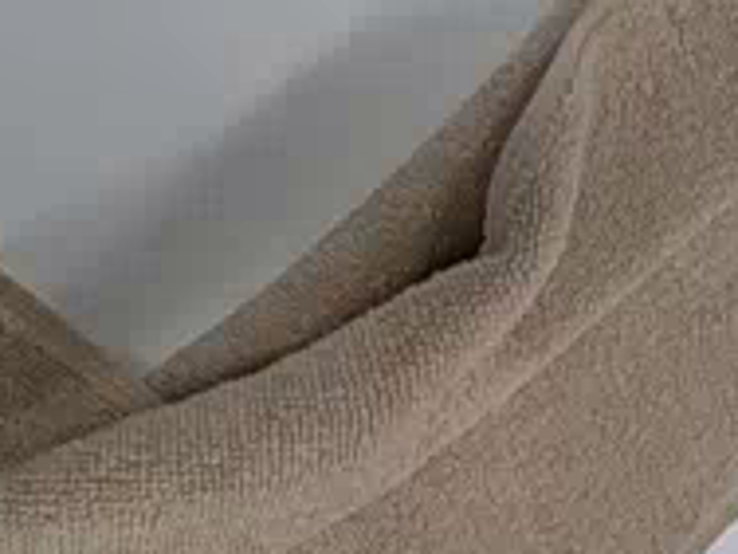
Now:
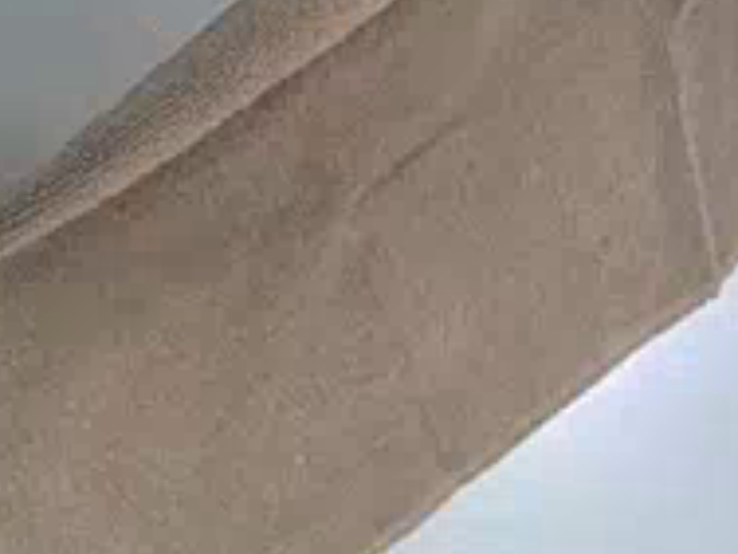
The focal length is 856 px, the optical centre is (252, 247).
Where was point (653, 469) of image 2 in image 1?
out of view
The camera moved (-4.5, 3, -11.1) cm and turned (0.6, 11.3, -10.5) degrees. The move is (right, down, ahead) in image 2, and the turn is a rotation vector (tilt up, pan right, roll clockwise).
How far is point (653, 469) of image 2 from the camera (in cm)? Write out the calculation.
Match in image 1: out of view, so can't triangulate
Depth ≈ 47.7 cm
